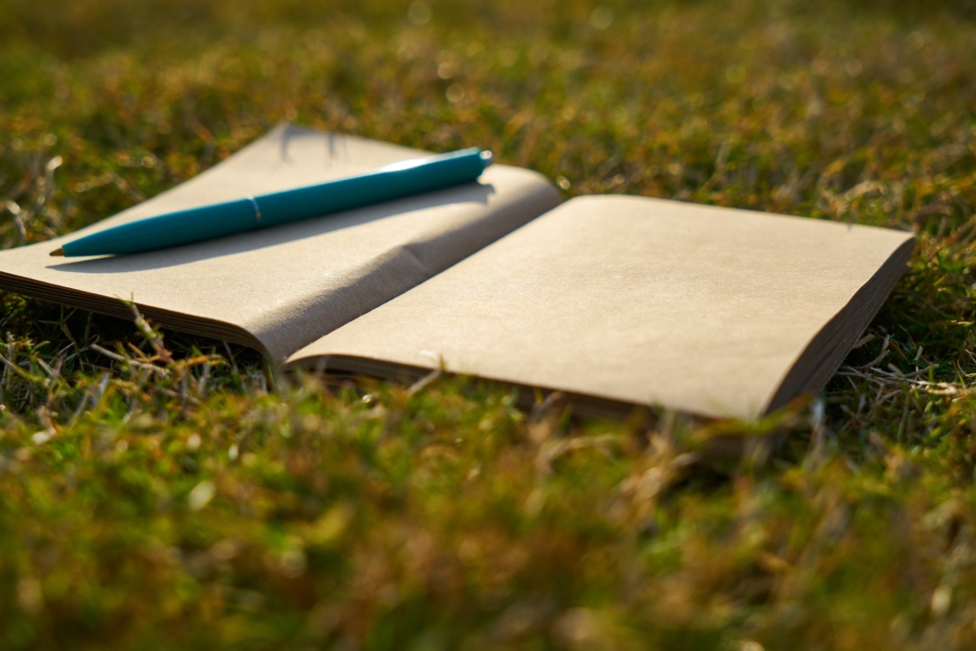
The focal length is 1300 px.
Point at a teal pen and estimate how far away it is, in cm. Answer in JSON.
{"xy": [285, 206], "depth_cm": 38.8}
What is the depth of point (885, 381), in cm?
34.1
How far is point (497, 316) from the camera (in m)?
0.328
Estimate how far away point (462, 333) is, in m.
0.320
